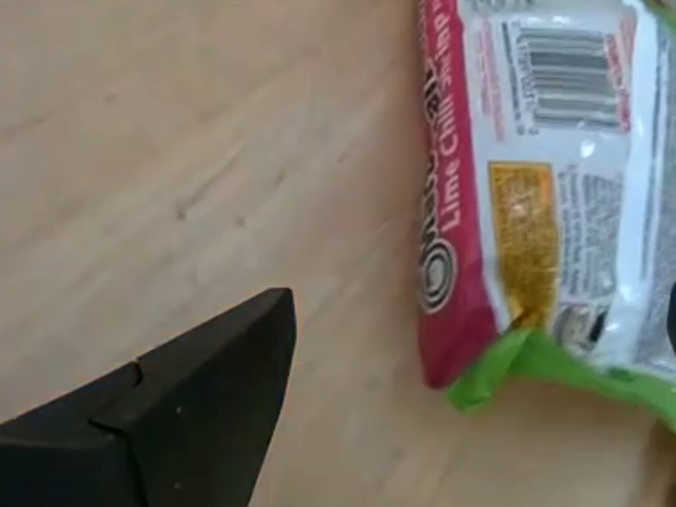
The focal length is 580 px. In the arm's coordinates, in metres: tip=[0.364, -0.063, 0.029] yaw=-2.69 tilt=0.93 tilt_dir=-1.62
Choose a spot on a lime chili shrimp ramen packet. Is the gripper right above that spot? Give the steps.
Lime chili shrimp ramen packet: at (595, 202)
Where the gripper would land: (450, 312)
Offset right in the image ≈ 0.027 m
Offset up in the image ≈ 0.024 m
Image right, in the arm's axes = (cos(yaw), sin(yaw)) = (cos(-2.69), sin(-2.69)) = (-0.900, -0.436)
Image up, in the arm's axes = (-sin(yaw), cos(yaw)) = (0.436, -0.900)
Move = offset right · image right + offset up · image up = 0.027 · (-0.900, -0.436) + 0.024 · (0.436, -0.900) = (-0.014, -0.033) m
Target = tip + move = (0.364, -0.063) + (-0.014, -0.033) = (0.350, -0.096) m
Distance to move = √((-0.014)² + (-0.033)²) = 0.036 m
Lined up (within 0.02 m)? 0.036 ≥ 0.02, so no
